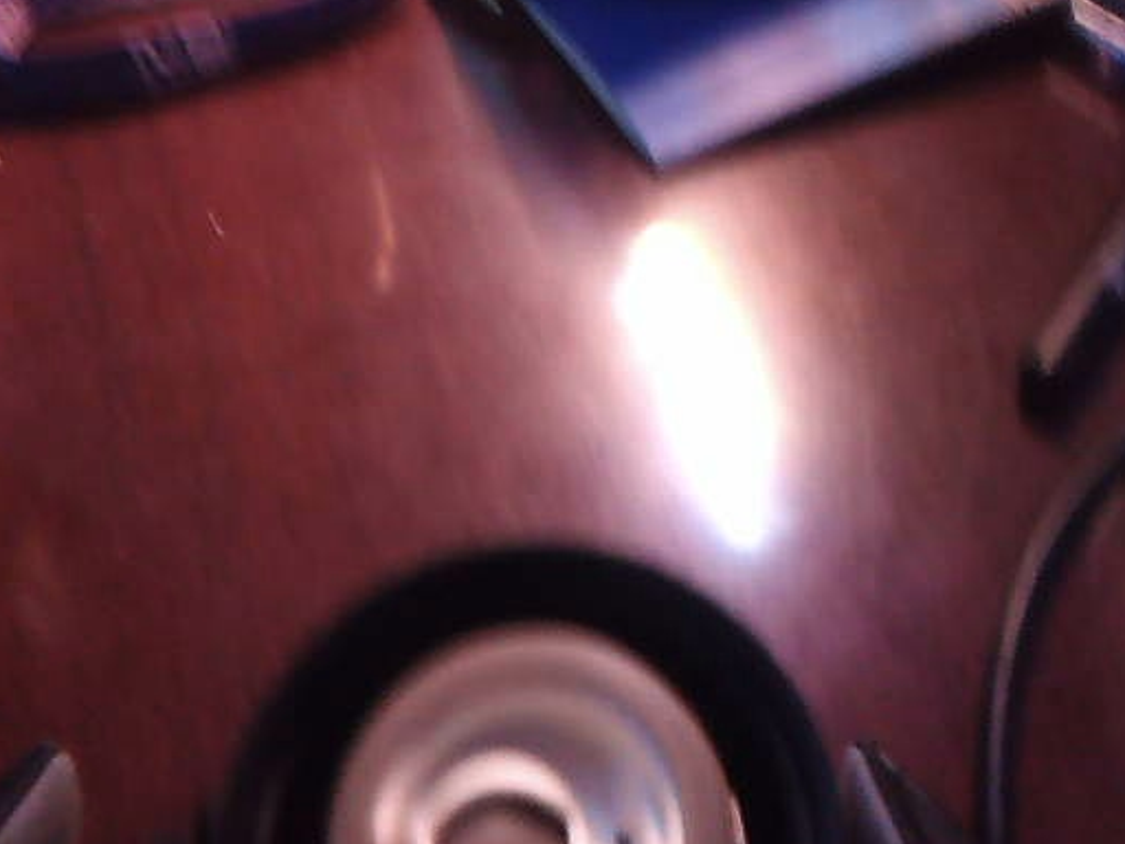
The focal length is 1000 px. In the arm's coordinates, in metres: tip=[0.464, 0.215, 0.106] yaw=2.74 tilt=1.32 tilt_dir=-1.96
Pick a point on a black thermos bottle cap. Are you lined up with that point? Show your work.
Black thermos bottle cap: at (526, 733)
Spot straight below the gripper: (468, 791)
Error right in the image ≈ 0.006 m
Error up in the image ≈ 0.006 m
Image right, in the arm's axes = (cos(yaw), sin(yaw)) = (cos(2.74), sin(2.74)) = (-0.920, 0.391)
Image up, in the arm's axes = (-sin(yaw), cos(yaw)) = (-0.391, -0.920)
Move = error right × image right + error up × image up = 0.006 × (-0.920, 0.391) + 0.006 × (-0.391, -0.920) = (-0.008, -0.003) m
New position = tip + move = (0.464, 0.215) + (-0.008, -0.003) = (0.456, 0.212) m
Length of the move = √((-0.008)² + (-0.003)²) = 0.009 m
Lined up (within 0.02 m)? 0.009 < 0.02, so yes
